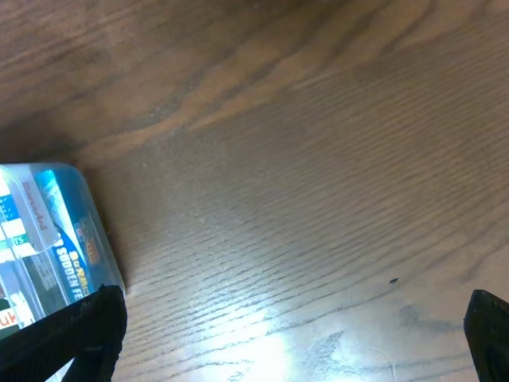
fingertip-to-container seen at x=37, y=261 lateral offset ... left: 14.7 cm
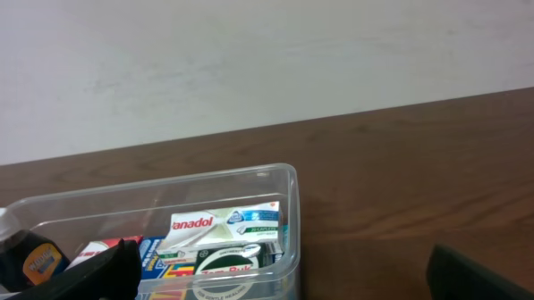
fingertip-to-dark bottle lateral offset ... left: 27.1 cm
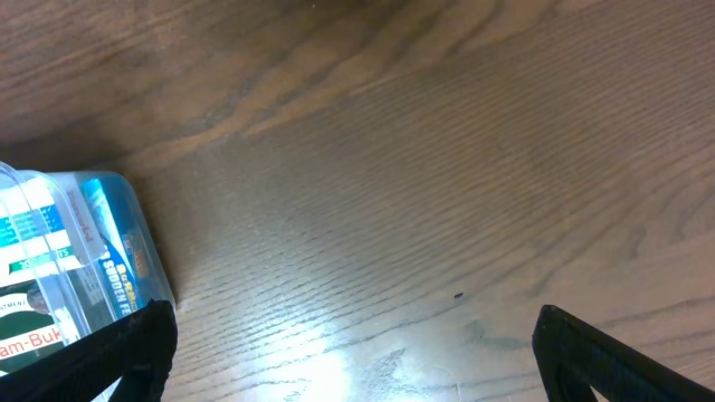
fingertip-to-container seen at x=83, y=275 lateral offset ... left: 14.7 cm
